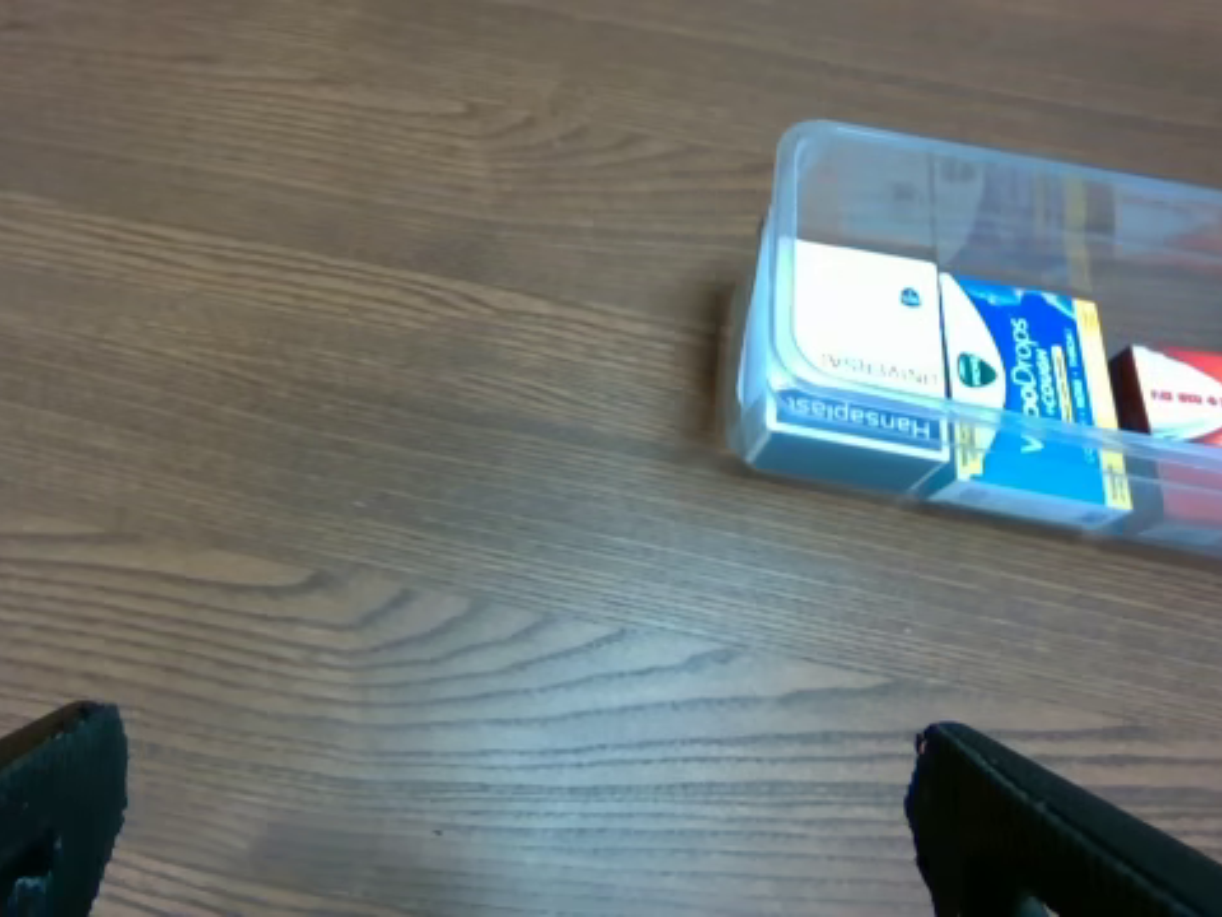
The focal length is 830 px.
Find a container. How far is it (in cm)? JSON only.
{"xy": [910, 217], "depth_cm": 38.4}
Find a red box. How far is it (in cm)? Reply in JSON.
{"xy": [1200, 396], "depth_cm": 38.6}
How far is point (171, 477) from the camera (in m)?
0.367
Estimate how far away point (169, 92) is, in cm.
45.8
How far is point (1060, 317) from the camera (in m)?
0.404
